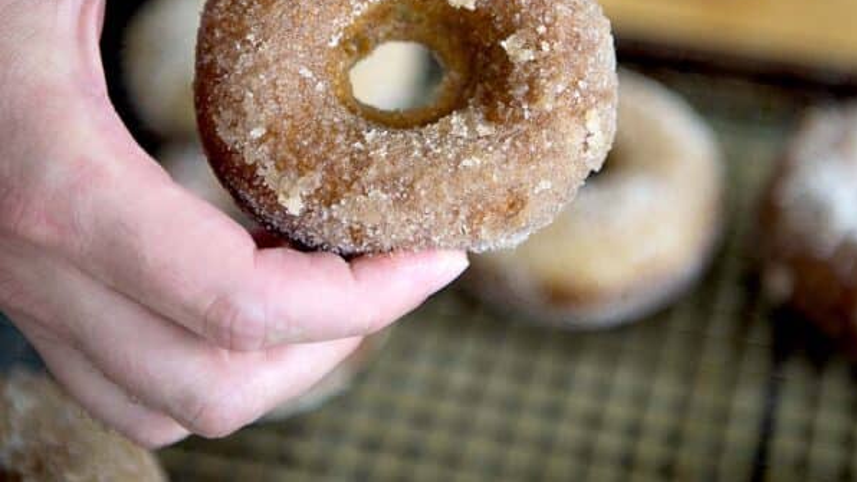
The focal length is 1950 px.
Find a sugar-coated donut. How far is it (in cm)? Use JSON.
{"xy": [429, 0], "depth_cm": 39.1}
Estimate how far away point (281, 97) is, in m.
0.379
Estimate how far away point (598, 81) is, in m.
0.381
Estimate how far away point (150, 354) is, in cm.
38.5
